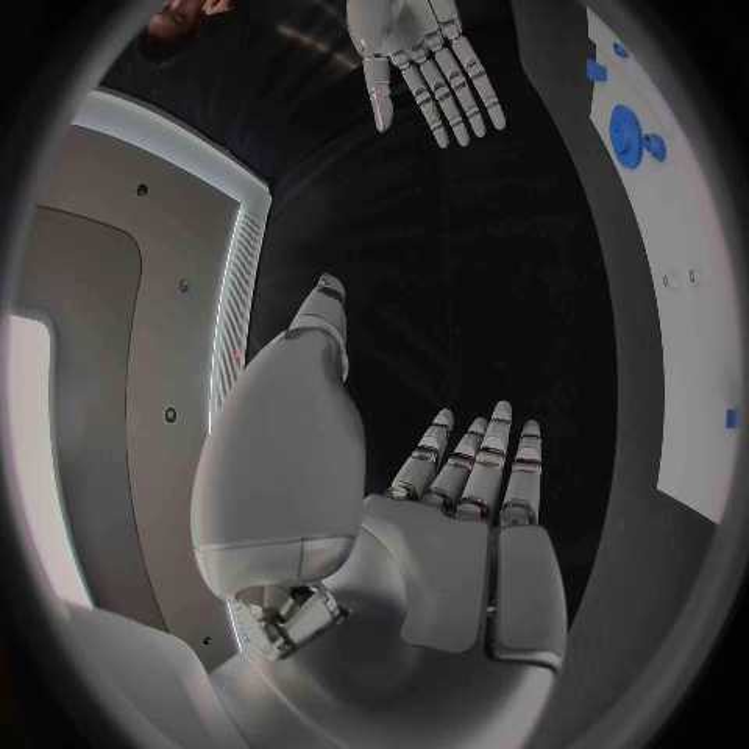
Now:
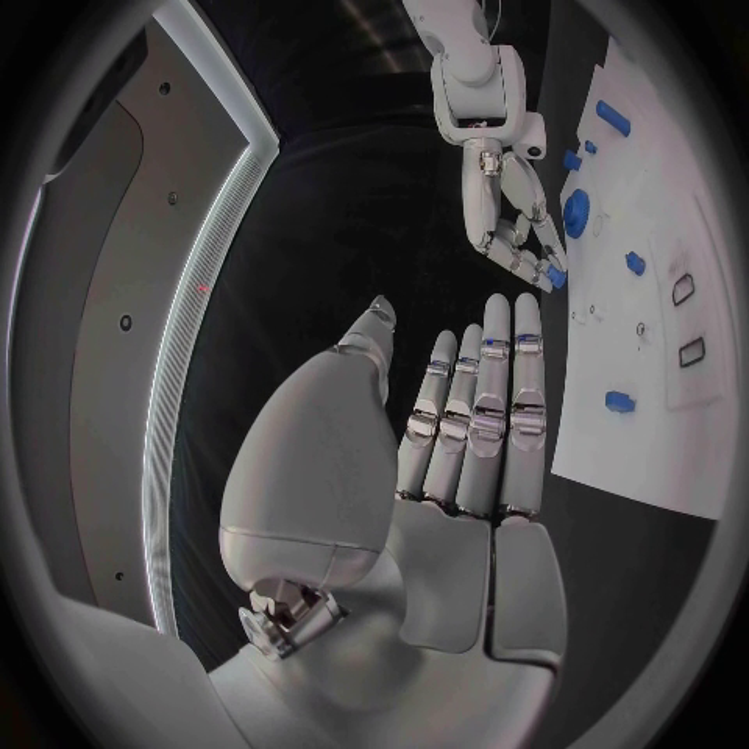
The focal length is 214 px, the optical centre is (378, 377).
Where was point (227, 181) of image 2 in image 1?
[231, 247]
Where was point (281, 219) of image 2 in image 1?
[292, 262]
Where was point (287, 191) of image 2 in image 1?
[290, 232]
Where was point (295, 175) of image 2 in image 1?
[293, 214]
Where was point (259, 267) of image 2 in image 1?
[283, 318]
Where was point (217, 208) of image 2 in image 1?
[230, 276]
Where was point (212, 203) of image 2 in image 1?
[224, 273]
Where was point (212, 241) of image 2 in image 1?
[234, 308]
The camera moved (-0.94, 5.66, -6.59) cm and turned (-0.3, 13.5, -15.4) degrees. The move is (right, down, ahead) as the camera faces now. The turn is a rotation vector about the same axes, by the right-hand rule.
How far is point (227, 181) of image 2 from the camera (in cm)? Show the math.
Match in image 1: (231, 247)
Lens distortion: too large to triangulate
Depth ≈ 103.4 cm
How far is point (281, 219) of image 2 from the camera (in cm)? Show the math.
Match in image 1: (292, 262)
Lens distortion: too large to triangulate
Depth ≈ 92.8 cm
